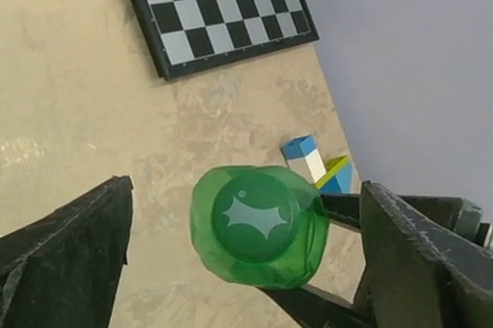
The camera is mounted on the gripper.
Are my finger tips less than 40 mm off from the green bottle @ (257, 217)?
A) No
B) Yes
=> B
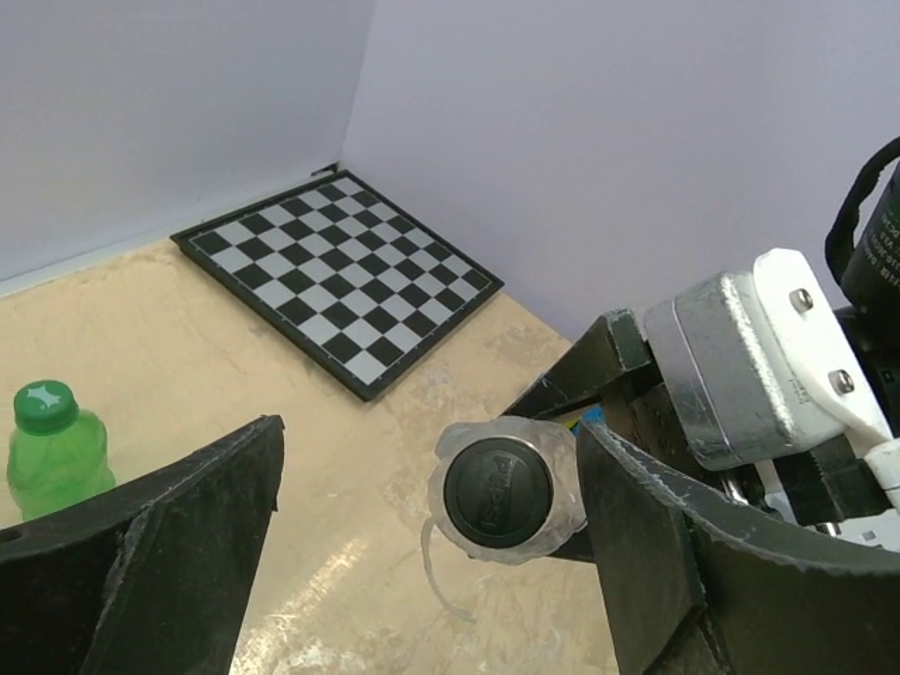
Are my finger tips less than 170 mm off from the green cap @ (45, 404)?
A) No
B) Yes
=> A
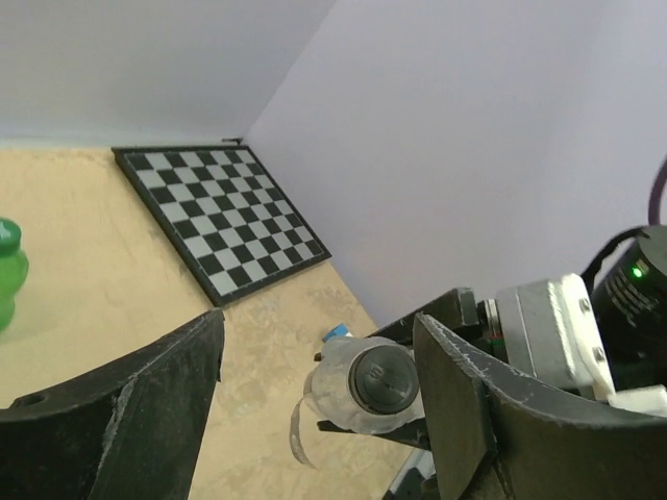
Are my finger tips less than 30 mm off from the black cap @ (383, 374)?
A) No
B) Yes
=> A
